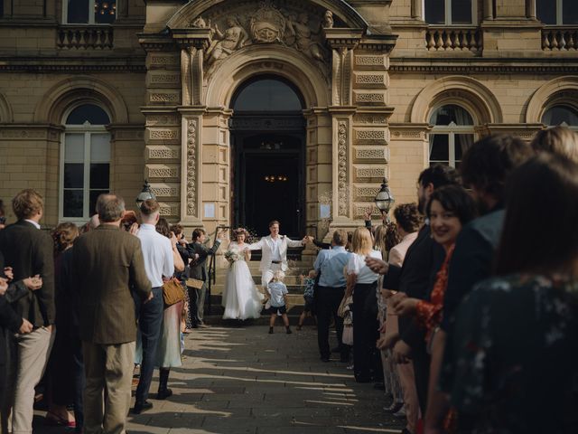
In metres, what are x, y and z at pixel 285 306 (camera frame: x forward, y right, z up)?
(12.28, -0.07, -1.96)

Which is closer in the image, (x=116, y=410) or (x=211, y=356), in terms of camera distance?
(x=116, y=410)

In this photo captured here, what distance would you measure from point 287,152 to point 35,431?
12397mm

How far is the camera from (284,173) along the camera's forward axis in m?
22.9

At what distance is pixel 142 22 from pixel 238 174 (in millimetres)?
5472

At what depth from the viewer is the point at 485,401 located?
1789 mm

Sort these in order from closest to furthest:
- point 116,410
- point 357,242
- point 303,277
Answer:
point 116,410 < point 357,242 < point 303,277

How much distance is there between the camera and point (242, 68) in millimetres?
15492

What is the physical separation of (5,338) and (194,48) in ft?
37.8

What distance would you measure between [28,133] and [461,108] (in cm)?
1308

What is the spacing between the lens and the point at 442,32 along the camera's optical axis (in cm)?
1678

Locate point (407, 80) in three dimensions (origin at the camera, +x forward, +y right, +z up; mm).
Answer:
(16531, 3518, 4027)

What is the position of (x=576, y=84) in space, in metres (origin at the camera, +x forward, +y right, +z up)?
(16.44, 8.47, 3.90)

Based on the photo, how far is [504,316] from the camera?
5.69ft

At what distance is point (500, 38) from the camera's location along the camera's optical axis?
16547 mm

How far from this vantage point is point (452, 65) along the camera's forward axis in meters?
16.3

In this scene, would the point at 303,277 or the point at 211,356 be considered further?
the point at 303,277

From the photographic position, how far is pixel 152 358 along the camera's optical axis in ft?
21.3

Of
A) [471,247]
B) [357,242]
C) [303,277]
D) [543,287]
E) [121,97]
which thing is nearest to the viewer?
[543,287]

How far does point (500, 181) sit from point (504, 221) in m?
1.02

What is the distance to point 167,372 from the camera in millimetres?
7074

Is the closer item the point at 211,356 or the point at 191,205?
the point at 211,356

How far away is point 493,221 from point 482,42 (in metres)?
15.7
